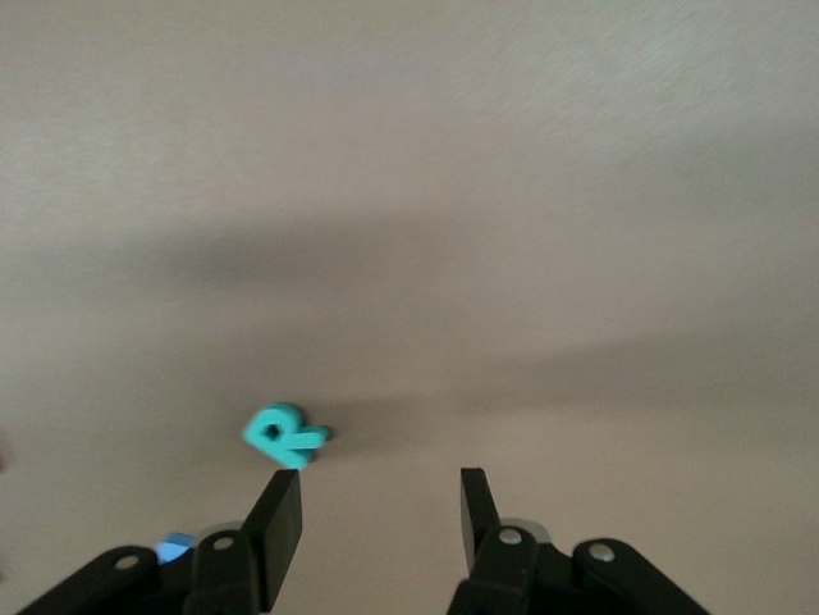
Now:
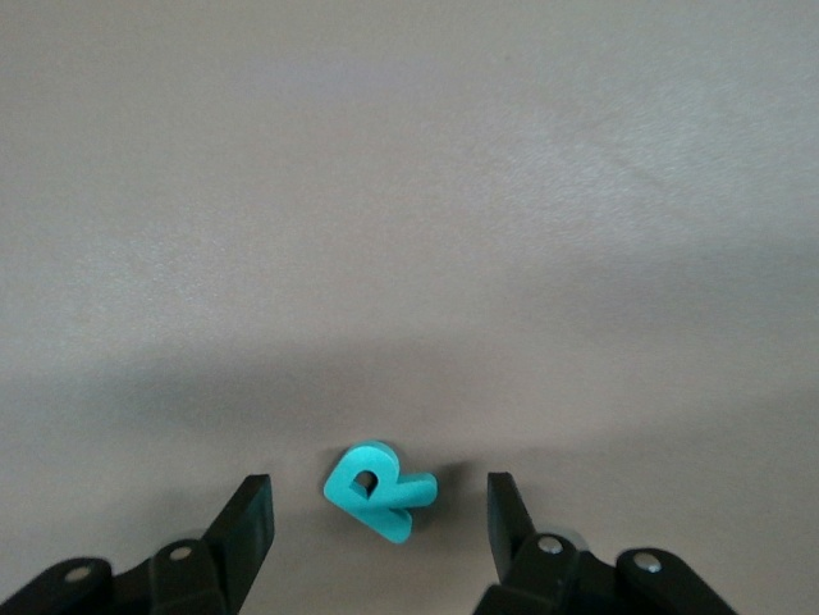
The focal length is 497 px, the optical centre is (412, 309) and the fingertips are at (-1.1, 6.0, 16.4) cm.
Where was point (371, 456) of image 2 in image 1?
[277, 416]
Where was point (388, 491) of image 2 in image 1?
[288, 438]
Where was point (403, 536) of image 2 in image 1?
[298, 466]
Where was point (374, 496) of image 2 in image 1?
[278, 440]
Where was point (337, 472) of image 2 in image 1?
[251, 423]
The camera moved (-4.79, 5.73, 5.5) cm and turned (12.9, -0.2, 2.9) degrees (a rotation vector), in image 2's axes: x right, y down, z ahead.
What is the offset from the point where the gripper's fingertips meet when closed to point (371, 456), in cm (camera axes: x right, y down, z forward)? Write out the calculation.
In image 1: (277, 416)
Lens distortion: small
Without the rotation = (277, 416) rotated by (-12.9, 0.2, -2.9) degrees = (277, 549)
Disparity in x = 277 - 371 = -94 px
Pixels from centre = 277 - 412 = -135 px
Depth = (focal length * move right - pixels from centre * move ahead) / disparity = (497 * (-4.79) - (-135) * 5.5) / (-94) = (-2380.63 - (-742.5)) / (-94) = -1638.13 / (-94) = 17.4 cm
Right of the camera = (x - centre x) * depth / focal length = (371 - 412) * 17.4 / 497 = -1.4 cm
Down from the camera = (y - centre y) * depth / focal length = (456 - 309) * 17.4 / 497 = 5.1 cm
From the fingertips = (right, down, depth) - fingertips = (-1.4, 5.1, 17.4) - (-1.1, 6.0, 16.4) = (-0.3, -0.9, 1.0) cm
Would closing now pinch that exact spot? maybe
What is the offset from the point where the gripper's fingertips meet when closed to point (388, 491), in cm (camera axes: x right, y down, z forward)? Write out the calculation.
In image 1: (288, 438)
Lens distortion: small
Without the rotation = (288, 438) rotated by (-12.9, 0.2, -2.9) degrees = (289, 574)
Disparity in x = 289 - 388 = -99 px
Pixels from centre = 289 - 412 = -123 px
Depth = (focal length * move right - pixels from centre * move ahead) / disparity = (497 * (-4.79) - (-123) * 5.5) / (-99) = (-2380.63 - (-676.5)) / (-99) = -1704.13 / (-99) = 17.2 cm
Right of the camera = (x - centre x) * depth / focal length = (388 - 412) * 17.2 / 497 = -0.8 cm
Down from the camera = (y - centre y) * depth / focal length = (491 - 309) * 17.2 / 497 = 6.3 cm
From the fingertips = (right, down, depth) - fingertips = (-0.8, 6.3, 17.2) - (-1.1, 6.0, 16.4) = (0.3, 0.3, 0.8) cm
Would closing now pinch that exact spot? maybe
